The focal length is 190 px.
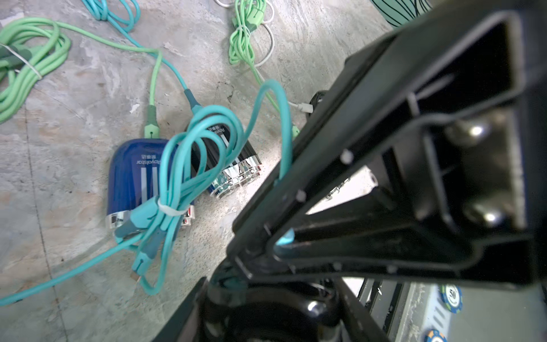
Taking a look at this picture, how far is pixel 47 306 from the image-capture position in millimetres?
125

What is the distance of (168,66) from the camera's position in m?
0.203

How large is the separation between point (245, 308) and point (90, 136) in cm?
18.5

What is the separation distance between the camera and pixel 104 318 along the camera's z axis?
133 mm

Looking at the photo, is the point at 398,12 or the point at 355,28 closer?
the point at 355,28

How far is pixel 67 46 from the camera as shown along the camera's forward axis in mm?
170

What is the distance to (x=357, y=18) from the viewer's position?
1.278 ft

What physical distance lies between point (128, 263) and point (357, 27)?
49.5 cm

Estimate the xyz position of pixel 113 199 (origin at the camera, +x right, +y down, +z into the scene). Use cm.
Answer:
(-11.0, 1.7, 13.5)

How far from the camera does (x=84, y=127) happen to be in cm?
16.0

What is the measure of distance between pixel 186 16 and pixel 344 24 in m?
0.288

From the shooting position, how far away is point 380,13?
0.442 meters

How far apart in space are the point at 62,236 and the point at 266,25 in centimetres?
31.5

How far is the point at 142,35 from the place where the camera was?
20.2cm

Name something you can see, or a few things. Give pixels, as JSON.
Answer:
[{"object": "glossy black rounded electric shaver", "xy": [266, 310]}]

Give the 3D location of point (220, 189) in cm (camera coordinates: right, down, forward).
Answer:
(-4.2, 1.3, 16.3)

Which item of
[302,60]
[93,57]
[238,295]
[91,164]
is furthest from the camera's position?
[302,60]

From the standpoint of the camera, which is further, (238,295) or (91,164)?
(91,164)
